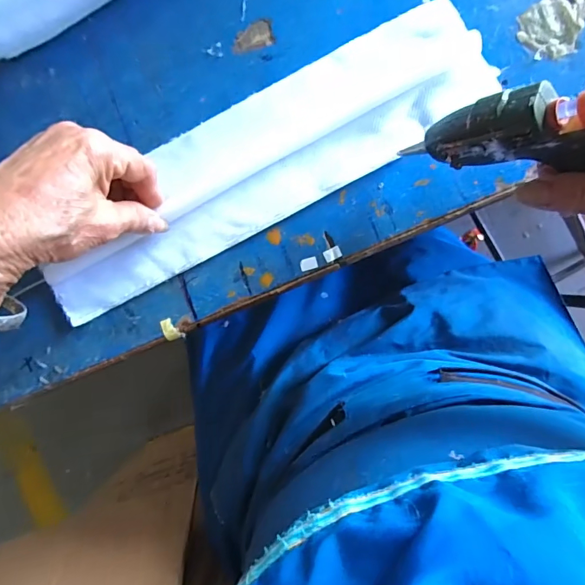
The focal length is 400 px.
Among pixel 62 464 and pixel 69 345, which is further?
pixel 62 464

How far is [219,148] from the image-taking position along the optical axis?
0.953 feet

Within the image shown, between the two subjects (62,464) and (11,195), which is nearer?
(11,195)

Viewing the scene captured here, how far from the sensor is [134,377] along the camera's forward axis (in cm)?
118.6

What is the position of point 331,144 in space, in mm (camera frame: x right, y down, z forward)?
(28, -106, 282)

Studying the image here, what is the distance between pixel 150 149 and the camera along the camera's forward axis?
11.66 inches

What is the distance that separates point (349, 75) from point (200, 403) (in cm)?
35.6

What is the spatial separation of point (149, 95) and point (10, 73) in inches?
4.14

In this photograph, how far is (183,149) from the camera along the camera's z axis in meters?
0.292

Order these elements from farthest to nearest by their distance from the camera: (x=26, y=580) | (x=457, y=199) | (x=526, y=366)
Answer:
1. (x=26, y=580)
2. (x=526, y=366)
3. (x=457, y=199)

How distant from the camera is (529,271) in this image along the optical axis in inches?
15.93

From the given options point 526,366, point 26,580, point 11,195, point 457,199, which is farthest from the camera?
point 26,580

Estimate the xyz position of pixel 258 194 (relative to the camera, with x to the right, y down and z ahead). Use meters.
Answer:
(-0.025, -0.072, 0.290)

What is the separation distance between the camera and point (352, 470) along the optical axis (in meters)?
0.265

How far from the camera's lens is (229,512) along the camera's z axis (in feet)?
1.229

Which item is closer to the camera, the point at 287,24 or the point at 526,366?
the point at 287,24

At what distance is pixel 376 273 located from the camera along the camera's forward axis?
1.481 feet

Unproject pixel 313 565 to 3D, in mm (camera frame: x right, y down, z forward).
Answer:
(10, 126, 188)

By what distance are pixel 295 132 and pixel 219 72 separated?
7.4 centimetres

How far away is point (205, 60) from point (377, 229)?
0.177m

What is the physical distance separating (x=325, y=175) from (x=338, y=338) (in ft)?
0.570

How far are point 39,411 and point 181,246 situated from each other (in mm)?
985

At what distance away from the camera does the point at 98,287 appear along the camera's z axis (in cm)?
30.5
